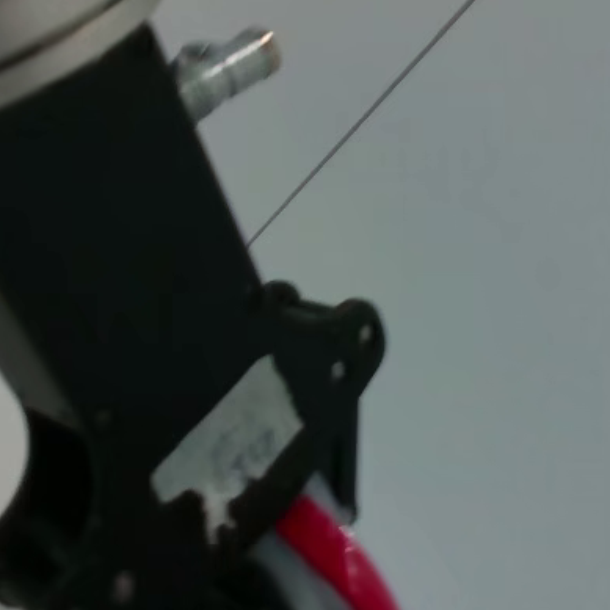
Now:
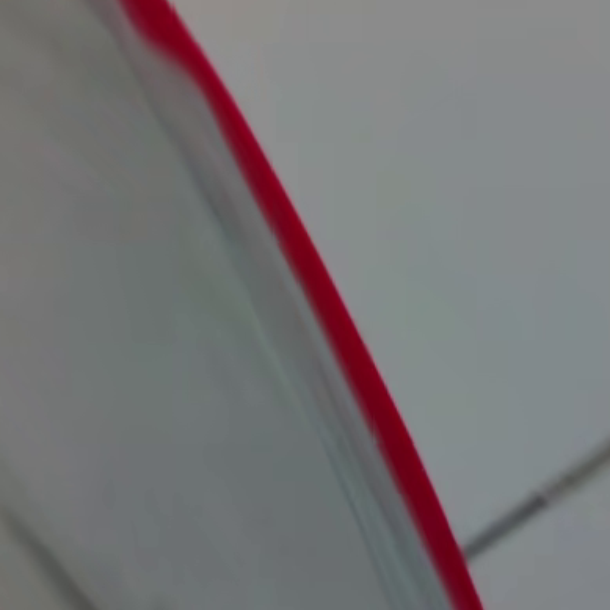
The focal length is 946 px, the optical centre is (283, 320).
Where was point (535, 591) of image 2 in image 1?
out of view
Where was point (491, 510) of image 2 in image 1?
out of view
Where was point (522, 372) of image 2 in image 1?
out of view
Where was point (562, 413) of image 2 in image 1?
out of view
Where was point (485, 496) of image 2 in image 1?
out of view
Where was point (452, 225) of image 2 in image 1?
out of view
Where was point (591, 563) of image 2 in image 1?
out of view
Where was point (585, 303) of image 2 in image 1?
out of view
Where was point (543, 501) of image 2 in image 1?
out of view
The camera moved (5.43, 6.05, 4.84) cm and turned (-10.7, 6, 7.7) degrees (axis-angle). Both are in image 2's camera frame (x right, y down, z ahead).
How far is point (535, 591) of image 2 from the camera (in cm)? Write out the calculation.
Match in image 1: out of view, so can't triangulate
Estimated depth ≈ 36.1 cm
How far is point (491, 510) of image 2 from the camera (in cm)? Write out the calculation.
Match in image 1: out of view, so can't triangulate
Estimated depth ≈ 36.4 cm
